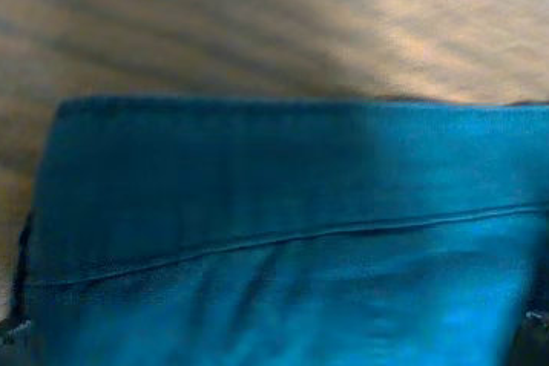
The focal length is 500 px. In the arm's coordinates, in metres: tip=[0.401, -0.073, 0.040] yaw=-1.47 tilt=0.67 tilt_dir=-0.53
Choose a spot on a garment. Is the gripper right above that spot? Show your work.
Garment: at (295, 254)
Spot straight below the gripper: (206, 298)
Offset right in the image ≈ 0.026 m
Offset up in the image ≈ 0.010 m
Image right, in the arm's axes = (cos(yaw), sin(yaw)) = (cos(-1.47), sin(-1.47)) = (0.101, -0.995)
Image up, in the arm's axes = (-sin(yaw), cos(yaw)) = (0.995, 0.101)
Move = offset right * image right + offset up * image up = 0.026 * (0.101, -0.995) + 0.010 * (0.995, 0.101) = (0.013, -0.025) m
New position = tip + move = (0.401, -0.073) + (0.013, -0.025) = (0.414, -0.098) m
Length of the move = sqrt(0.013^2 + (-0.025)^2) = 0.028 m
Lined up (within 0.02 m)? 0.028 >= 0.02, so no
